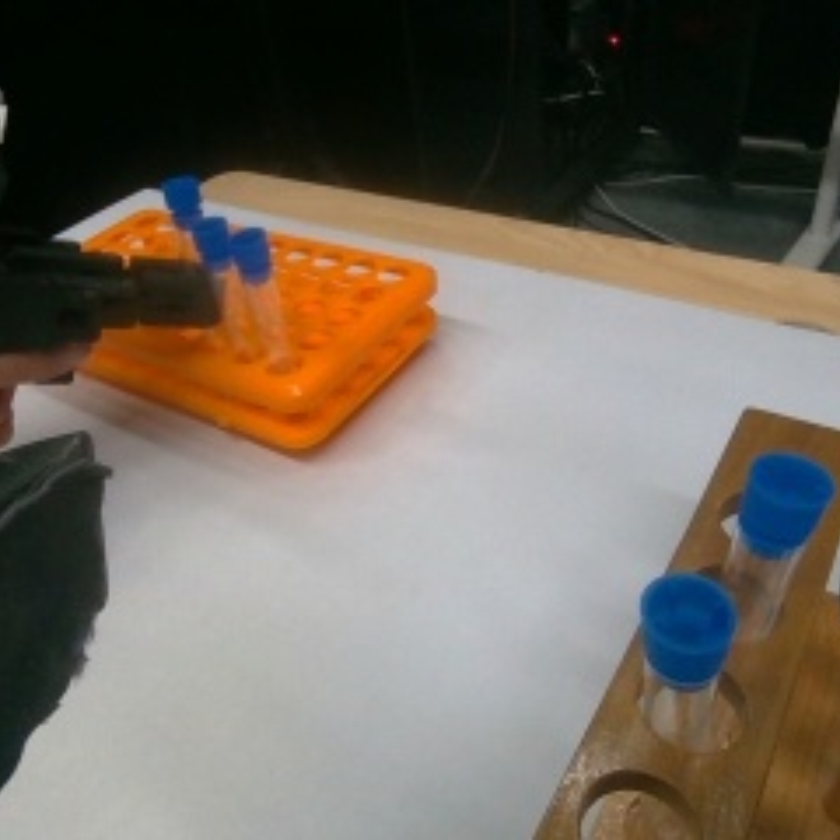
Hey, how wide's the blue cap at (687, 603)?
0.016 m

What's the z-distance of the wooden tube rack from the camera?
0.156 m

